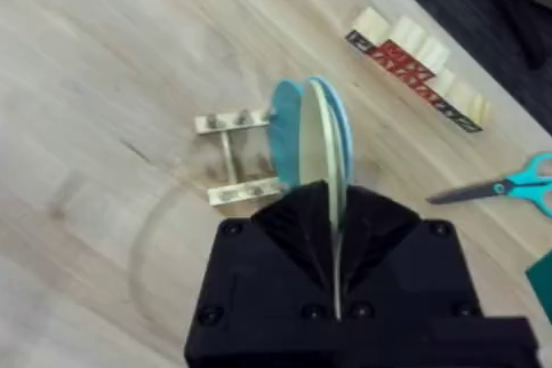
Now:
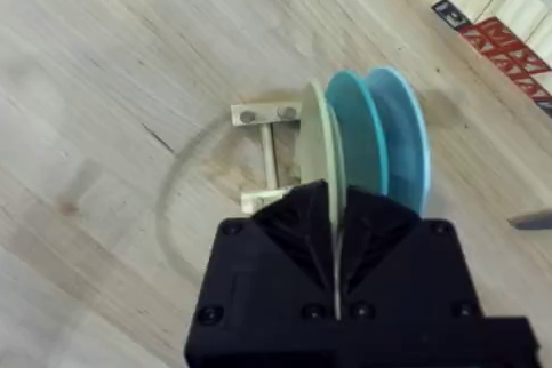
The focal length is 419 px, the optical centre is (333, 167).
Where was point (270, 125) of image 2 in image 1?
[228, 131]
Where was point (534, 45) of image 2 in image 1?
[420, 58]
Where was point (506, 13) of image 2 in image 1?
[397, 36]
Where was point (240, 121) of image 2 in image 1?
[204, 130]
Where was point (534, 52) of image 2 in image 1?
[420, 63]
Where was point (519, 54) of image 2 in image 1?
[412, 66]
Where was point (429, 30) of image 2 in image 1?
[345, 55]
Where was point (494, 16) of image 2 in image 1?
[389, 39]
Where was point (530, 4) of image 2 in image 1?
[413, 29]
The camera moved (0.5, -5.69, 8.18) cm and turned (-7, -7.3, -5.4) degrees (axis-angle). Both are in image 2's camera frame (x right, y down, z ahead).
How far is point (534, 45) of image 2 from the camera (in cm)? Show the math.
Same point in image 1: (420, 58)
Lens distortion: small
With the camera's turn undone = (420, 58) rotated by (7, 7.3, 5.4) degrees = (496, 8)
Shift in x = 496 - 534 = -38 px
Pixels from centre = 496 - 333 = 163 px
Depth = (focal length · move right - pixels from centre · move ahead) / shift = (419 · 0.5 - 163 · 8.18) / (-38) = (209.5 - 1333.34) / (-38) = -1123.84 / (-38) = 29.6 cm
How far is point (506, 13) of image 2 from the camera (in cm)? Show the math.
Same point in image 1: (397, 36)
Lens distortion: small
With the camera's turn undone = (397, 36) rotated by (7, 7.3, 5.4) degrees = (473, -18)
Shift in x = 473 - 506 = -33 px
Pixels from centre = 473 - 333 = 140 px
Depth = (focal length · move right - pixels from centre · move ahead) / shift = (419 · 0.5 - 140 · 8.18) / (-33) = (209.5 - 1145.2) / (-33) = -935.7 / (-33) = 28.4 cm
